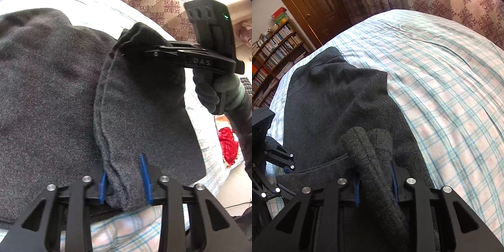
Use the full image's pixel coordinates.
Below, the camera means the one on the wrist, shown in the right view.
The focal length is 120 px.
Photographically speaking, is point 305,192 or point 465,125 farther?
point 465,125

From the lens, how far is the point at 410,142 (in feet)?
0.473

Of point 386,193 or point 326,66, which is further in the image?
point 326,66

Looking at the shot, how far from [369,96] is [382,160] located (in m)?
0.124

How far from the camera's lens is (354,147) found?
0.307ft

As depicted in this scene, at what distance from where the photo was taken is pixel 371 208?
7.1 cm

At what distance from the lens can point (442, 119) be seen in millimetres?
168

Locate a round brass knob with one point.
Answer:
(308,15)

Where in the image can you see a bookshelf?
(261, 64)

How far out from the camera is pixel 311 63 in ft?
0.985

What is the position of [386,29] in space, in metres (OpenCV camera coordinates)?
(0.032, -0.369, 0.350)

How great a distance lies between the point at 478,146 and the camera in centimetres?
13.1

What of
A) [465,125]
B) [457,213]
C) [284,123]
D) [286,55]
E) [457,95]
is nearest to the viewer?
[457,213]

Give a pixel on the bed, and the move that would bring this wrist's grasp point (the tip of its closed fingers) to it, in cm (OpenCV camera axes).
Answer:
(465, 96), offset (15.7, -9.3, 4.1)

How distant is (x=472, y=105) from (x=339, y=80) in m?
0.265

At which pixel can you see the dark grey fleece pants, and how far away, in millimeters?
[339,101], 212 millimeters

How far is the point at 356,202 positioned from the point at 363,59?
335 millimetres

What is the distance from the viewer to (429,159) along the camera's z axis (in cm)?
14.9

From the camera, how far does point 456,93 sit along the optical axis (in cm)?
17.8

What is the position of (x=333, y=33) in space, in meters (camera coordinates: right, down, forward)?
(-0.749, -1.598, 1.498)

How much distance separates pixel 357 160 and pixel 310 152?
0.142 meters
